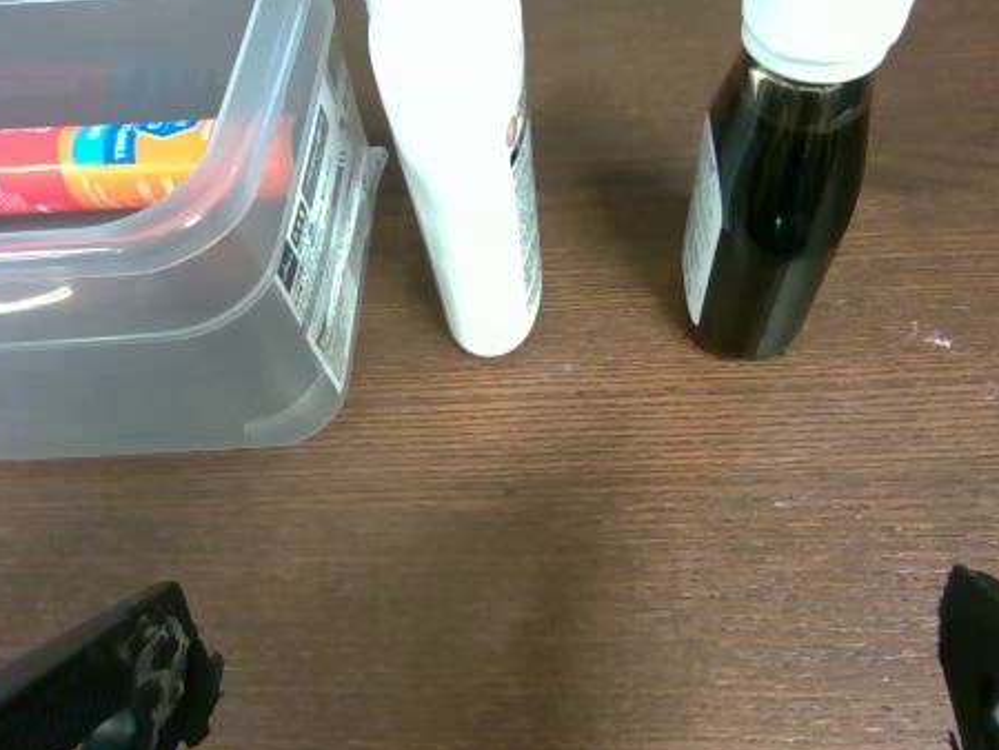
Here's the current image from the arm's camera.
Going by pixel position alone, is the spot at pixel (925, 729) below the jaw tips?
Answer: yes
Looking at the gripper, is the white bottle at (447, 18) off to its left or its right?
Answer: left
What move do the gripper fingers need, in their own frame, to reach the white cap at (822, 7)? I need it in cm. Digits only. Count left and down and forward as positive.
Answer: -5.0, -7.5, 6.9
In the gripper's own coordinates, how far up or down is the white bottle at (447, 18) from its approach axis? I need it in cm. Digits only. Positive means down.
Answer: -7.3
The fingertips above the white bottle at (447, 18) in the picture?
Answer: no
